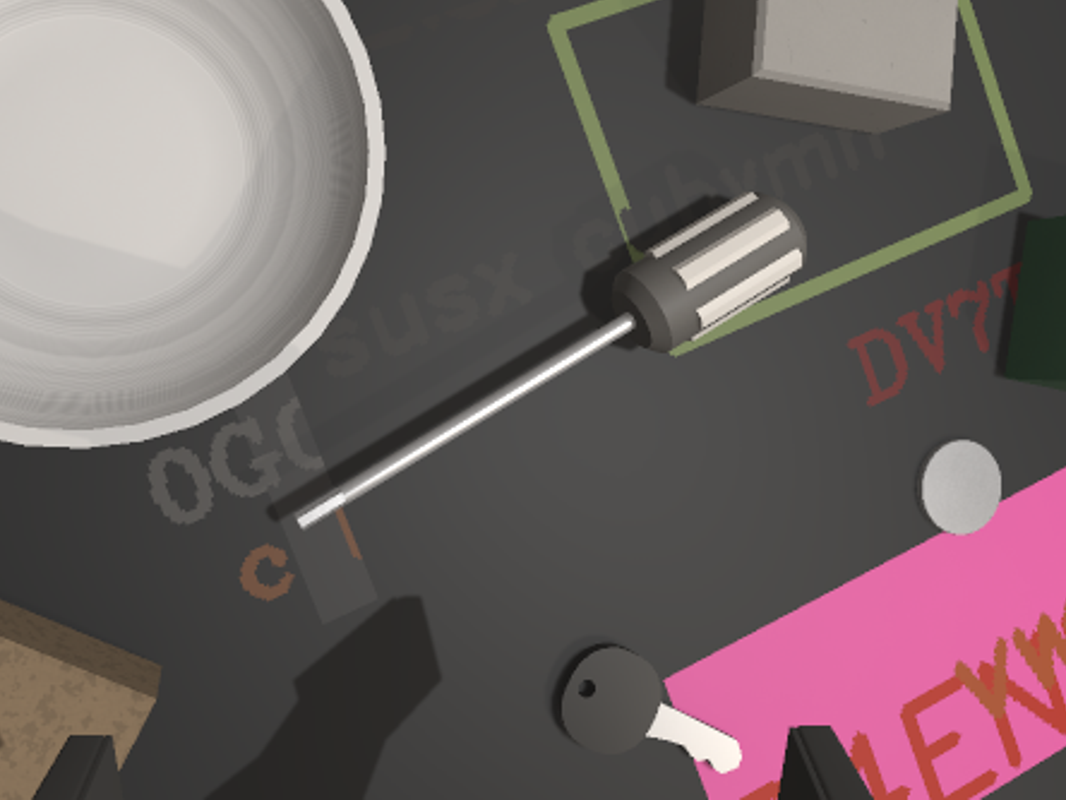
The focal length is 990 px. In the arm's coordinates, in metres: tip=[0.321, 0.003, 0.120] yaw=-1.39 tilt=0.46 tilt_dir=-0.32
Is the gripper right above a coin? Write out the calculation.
Coin: pixel (959, 486)
Going straight down, the gripper lands at: (366, 619)
Offset right in the picture ≈ 0.145 m
Offset up in the picture ≈ 0.021 m
Picture right, in the arm's axes = (cos(yaw), sin(yaw)) = (cos(-1.39), sin(-1.39)) = (0.180, -0.984)
Picture up, in the arm's axes = (-sin(yaw), cos(yaw)) = (0.984, 0.180)
Move = offset right × picture right + offset up × picture up = 0.145 × (0.180, -0.984) + 0.021 × (0.984, 0.180) = (0.047, -0.139) m
New position = tip + move = (0.321, 0.003) + (0.047, -0.139) = (0.368, -0.136) m
Length of the move = √(0.047² + (-0.139)²) = 0.147 m
Lined up (within 0.02 m)? 0.147 ≥ 0.02, so no
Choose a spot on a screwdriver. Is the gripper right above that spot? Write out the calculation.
Screwdriver: pixel (647, 308)
Going straight down, the gripper lands at: (366, 619)
Offset right in the picture ≈ 0.055 m
Offset up in the picture ≈ 0.064 m
Picture right, in the arm's axes = (cos(yaw), sin(yaw)) = (cos(-1.39), sin(-1.39)) = (0.180, -0.984)
Picture up, in the arm's axes = (-sin(yaw), cos(yaw)) = (0.984, 0.180)
Move = offset right × picture right + offset up × picture up = 0.055 × (0.180, -0.984) + 0.064 × (0.984, 0.180) = (0.073, -0.043) m
New position = tip + move = (0.321, 0.003) + (0.073, -0.043) = (0.394, -0.040) m
Length of the move = √(0.073² + (-0.043)²) = 0.085 m
Lined up (within 0.02 m)? 0.085 ≥ 0.02, so no
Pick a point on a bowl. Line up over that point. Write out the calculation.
Bowl: pixel (104, 152)
Going straight down, the gripper lands at: (366, 619)
Offset right in the picture ≈ -0.050 m
Offset up in the picture ≈ 0.094 m
Picture right, in the arm's axes = (cos(yaw), sin(yaw)) = (cos(-1.39), sin(-1.39)) = (0.180, -0.984)
Picture up, in the arm's axes = (-sin(yaw), cos(yaw)) = (0.984, 0.180)
Move = offset right × picture right + offset up × picture up = -0.050 × (0.180, -0.984) + 0.094 × (0.984, 0.180) = (0.083, 0.066) m
New position = tip + move = (0.321, 0.003) + (0.083, 0.066) = (0.404, 0.069) m
Length of the move = √(0.083² + 0.066²) = 0.106 m
Lined up before the move (within 0.02 m)? 0.106 ≥ 0.02, so no
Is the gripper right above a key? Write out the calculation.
Key: pixel (632, 709)
Going straight down, the gripper lands at: (366, 619)
Offset right in the picture ≈ 0.059 m
Offset up in the picture ≈ -0.024 m
Picture right, in the arm's axes = (cos(yaw), sin(yaw)) = (cos(-1.39), sin(-1.39)) = (0.180, -0.984)
Picture up, in the arm's axes = (-sin(yaw), cos(yaw)) = (0.984, 0.180)
Move = offset right × picture right + offset up × picture up = 0.059 × (0.180, -0.984) + (-0.024) × (0.984, 0.180) = (-0.013, -0.062) m
New position = tip + move = (0.321, 0.003) + (-0.013, -0.062) = (0.308, -0.059) m
Length of the move = √((-0.013)² + (-0.062)²) = 0.063 m
Lined up (within 0.02 m)? 0.063 ≥ 0.02, so no
